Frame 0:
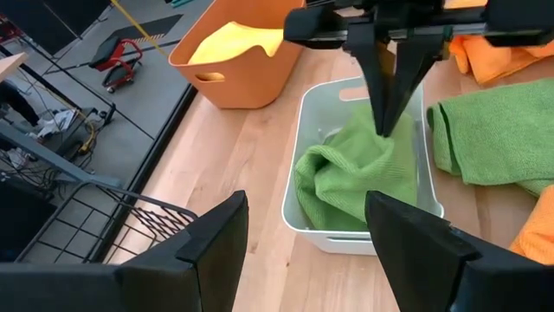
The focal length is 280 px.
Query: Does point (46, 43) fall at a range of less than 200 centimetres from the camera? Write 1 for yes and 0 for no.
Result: 0
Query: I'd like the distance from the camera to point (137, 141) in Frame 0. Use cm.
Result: Around 249 centimetres.
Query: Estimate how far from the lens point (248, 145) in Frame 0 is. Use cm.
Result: Its depth is about 47 centimetres.
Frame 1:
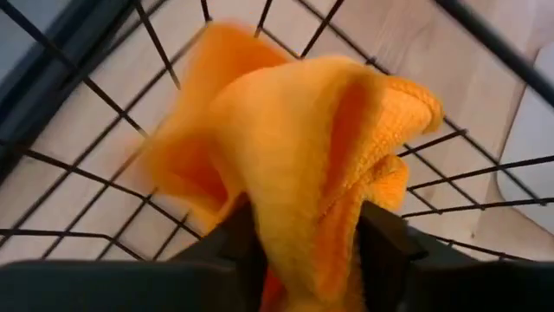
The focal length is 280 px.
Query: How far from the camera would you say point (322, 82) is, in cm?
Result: 7 centimetres.
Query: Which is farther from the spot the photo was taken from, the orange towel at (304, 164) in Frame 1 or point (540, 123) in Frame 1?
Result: Point (540, 123) in Frame 1 is further.
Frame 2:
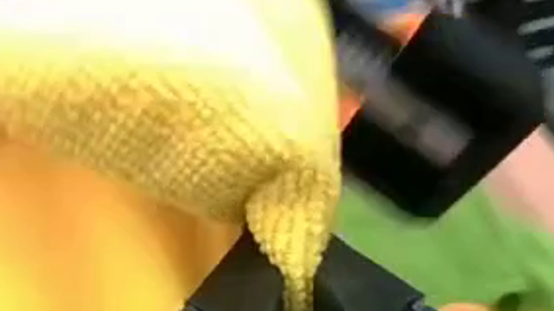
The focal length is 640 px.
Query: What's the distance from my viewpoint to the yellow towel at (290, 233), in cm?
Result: Its depth is about 9 centimetres.
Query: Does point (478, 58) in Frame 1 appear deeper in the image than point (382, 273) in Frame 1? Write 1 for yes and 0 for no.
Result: 1
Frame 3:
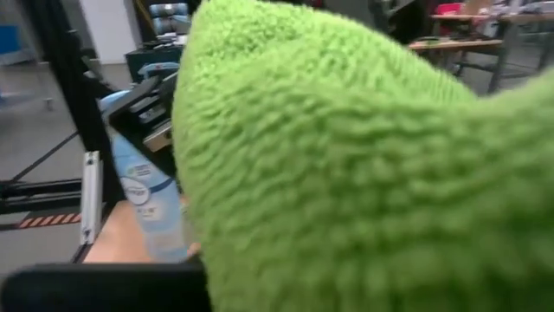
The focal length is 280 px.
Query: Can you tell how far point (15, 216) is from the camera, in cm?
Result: Looks like 50 centimetres.
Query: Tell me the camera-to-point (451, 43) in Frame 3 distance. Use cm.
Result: The depth is 278 centimetres.
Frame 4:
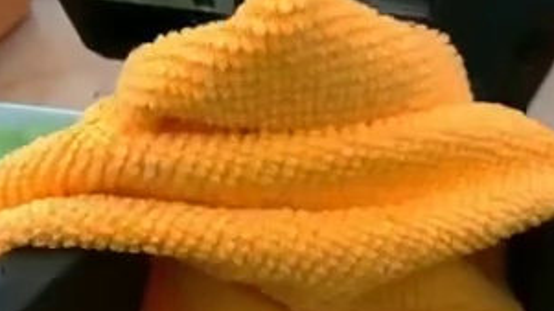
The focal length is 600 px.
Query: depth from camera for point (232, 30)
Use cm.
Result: About 8 centimetres from the camera.
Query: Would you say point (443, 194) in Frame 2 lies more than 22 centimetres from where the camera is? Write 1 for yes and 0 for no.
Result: 0
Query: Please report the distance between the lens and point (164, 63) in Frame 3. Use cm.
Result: Around 221 centimetres.
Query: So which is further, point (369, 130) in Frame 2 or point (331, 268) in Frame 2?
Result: Point (369, 130) in Frame 2 is farther.
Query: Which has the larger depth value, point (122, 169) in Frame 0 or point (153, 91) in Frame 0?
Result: Point (153, 91) in Frame 0 is deeper.
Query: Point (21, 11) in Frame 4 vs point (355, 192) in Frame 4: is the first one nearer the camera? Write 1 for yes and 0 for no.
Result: 0
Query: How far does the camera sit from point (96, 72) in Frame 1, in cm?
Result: Around 17 centimetres.
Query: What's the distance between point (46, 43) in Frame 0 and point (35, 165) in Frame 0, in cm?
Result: The distance is about 323 centimetres.
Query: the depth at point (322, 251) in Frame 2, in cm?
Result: Close to 9 centimetres.
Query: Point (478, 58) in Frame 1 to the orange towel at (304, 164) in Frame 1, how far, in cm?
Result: ~27 centimetres
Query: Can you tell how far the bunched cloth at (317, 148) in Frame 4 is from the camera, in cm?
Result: The bunched cloth at (317, 148) in Frame 4 sits about 8 centimetres away.
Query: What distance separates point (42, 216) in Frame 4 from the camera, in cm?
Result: Looks like 8 centimetres.
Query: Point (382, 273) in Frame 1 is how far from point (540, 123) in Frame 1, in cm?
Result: 30 centimetres or so.
